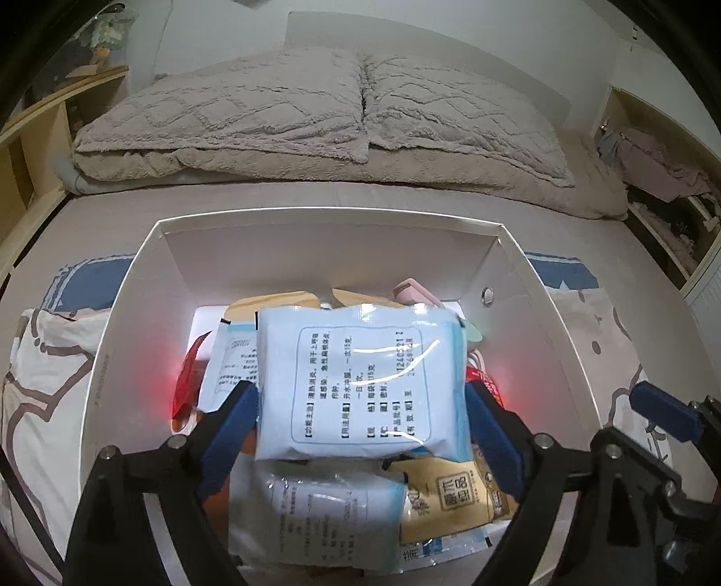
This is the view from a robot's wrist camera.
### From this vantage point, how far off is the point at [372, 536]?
about 3.9 in

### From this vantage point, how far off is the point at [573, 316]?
about 10.8 in

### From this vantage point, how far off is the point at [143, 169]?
about 13.6 in

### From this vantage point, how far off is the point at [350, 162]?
about 16.6 in

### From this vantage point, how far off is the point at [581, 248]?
about 18.4 in

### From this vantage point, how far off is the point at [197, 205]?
about 14.1 in

